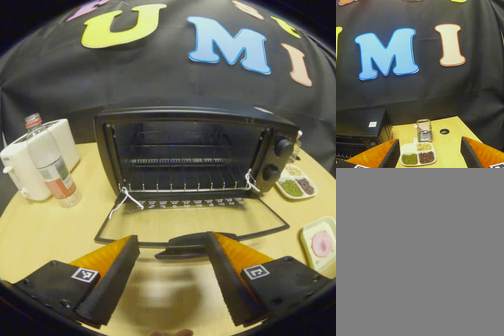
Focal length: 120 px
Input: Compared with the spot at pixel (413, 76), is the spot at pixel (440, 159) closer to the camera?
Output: yes
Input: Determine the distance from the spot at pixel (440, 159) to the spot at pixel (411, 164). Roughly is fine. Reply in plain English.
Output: In the real scene, the spot at pixel (440, 159) and the spot at pixel (411, 164) are separated by 13 centimetres, point to point.
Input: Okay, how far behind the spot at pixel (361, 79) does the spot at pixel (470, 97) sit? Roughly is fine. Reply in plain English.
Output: The range offset of the spot at pixel (470, 97) beyond the spot at pixel (361, 79) is 14 centimetres.
